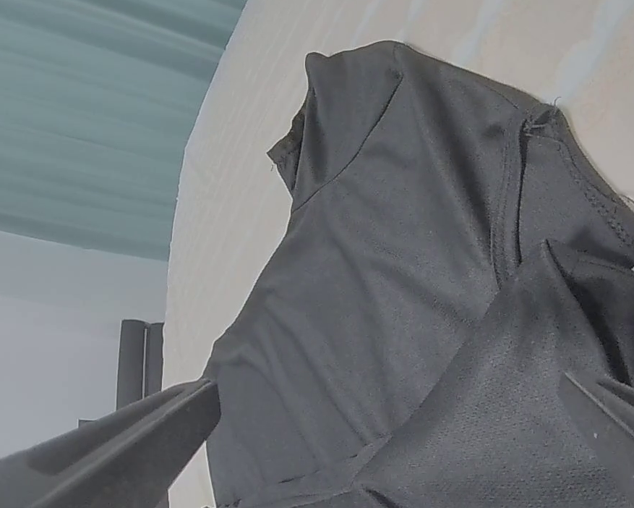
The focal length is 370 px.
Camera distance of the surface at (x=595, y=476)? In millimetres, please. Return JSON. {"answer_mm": 106}
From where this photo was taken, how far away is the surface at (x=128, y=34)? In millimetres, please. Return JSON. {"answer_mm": 1328}
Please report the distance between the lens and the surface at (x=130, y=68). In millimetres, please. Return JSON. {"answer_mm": 1458}
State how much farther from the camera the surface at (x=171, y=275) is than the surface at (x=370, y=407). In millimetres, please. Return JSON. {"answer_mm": 925}
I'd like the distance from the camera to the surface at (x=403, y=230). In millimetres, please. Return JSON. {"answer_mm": 221}
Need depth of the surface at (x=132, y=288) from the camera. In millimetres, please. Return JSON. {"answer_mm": 2458}
